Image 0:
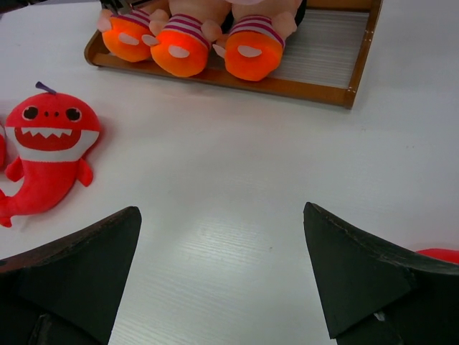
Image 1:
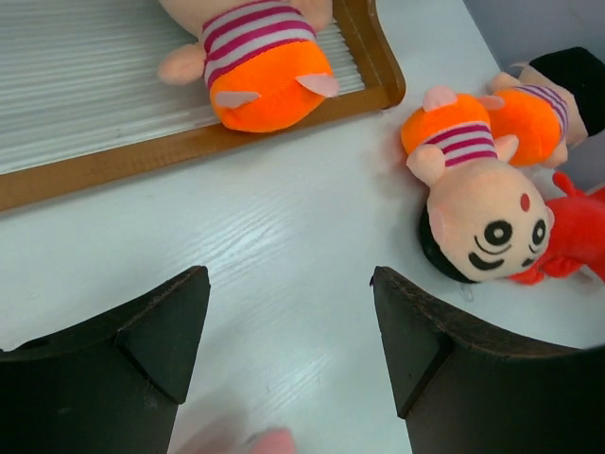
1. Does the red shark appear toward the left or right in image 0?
left
